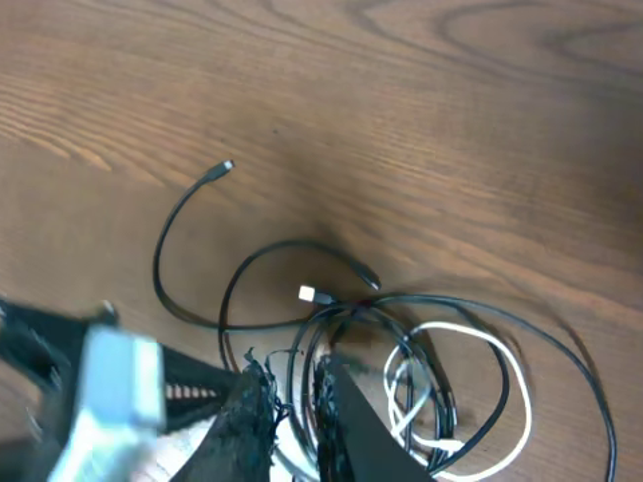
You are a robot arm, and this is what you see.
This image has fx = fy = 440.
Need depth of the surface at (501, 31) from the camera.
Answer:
The surface at (501, 31) appears at a camera distance of 44.0 cm.
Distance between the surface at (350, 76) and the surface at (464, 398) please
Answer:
The straight-line distance between the surface at (350, 76) and the surface at (464, 398) is 32.4 cm.
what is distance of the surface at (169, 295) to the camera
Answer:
The surface at (169, 295) appears at a camera distance of 42.9 cm.
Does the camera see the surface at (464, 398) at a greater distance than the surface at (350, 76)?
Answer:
No.
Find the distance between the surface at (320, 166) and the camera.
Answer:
Measured from the camera, the surface at (320, 166) is 43.6 cm away.
